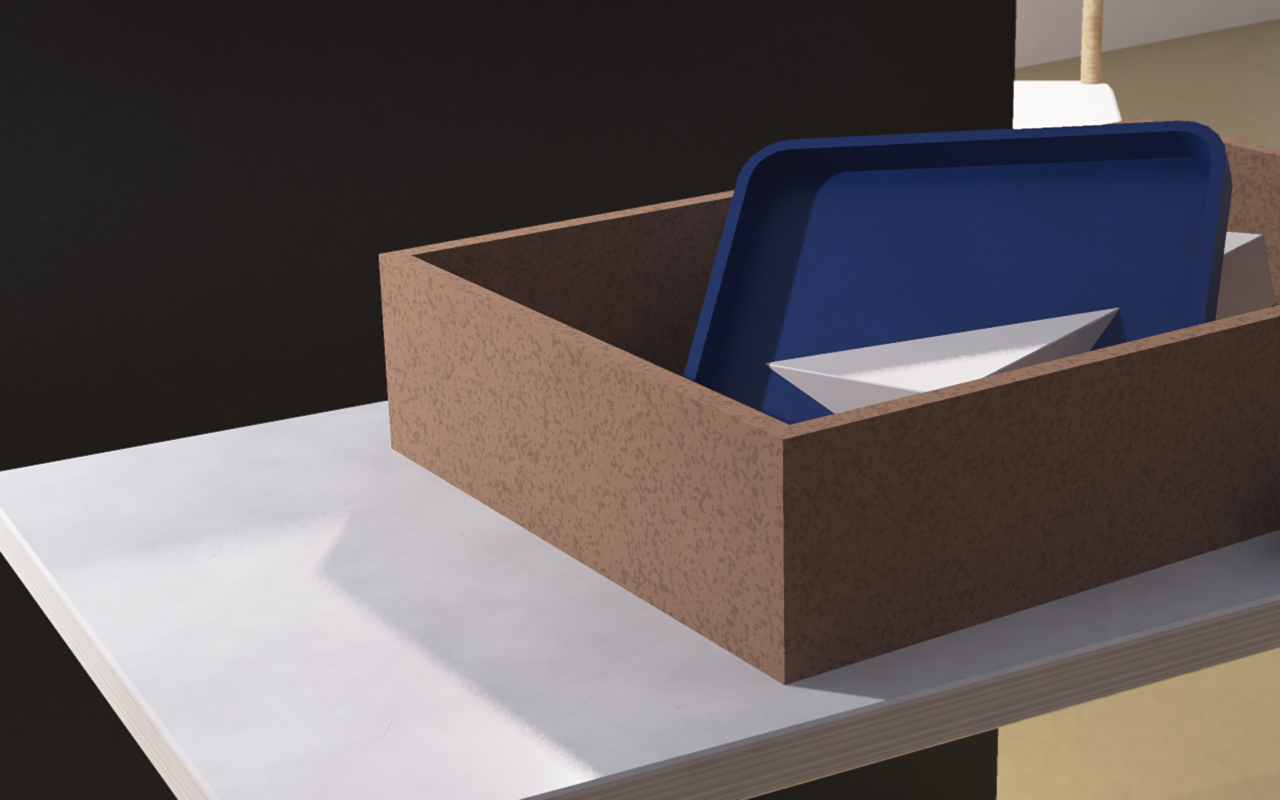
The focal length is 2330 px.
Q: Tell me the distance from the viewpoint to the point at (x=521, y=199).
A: 177 cm
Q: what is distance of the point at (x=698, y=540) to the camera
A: 111 cm
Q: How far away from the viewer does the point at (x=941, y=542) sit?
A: 110 cm
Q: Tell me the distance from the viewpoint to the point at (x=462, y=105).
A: 173 cm
